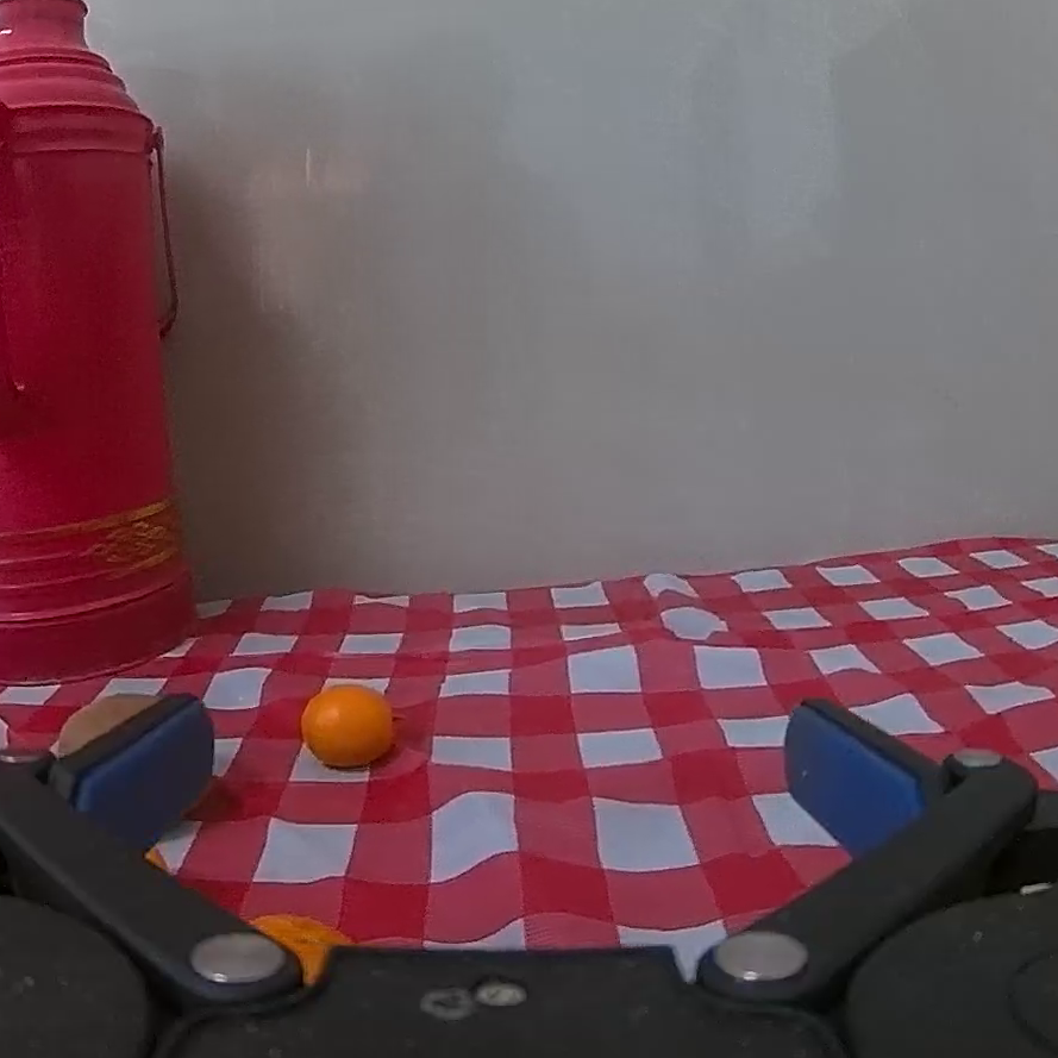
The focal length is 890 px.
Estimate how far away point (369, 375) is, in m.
0.546
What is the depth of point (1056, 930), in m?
0.053
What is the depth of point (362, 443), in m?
0.553
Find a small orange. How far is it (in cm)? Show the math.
Pixel: (343, 720)
Edges: (301, 726), (393, 726)
Size in the image = 393 − 301 = 92 px
Actual size ≈ 3.5 cm
Distance = focal length × actual size / size in the image = 890 × 3.5 / 92 = 33.9 cm
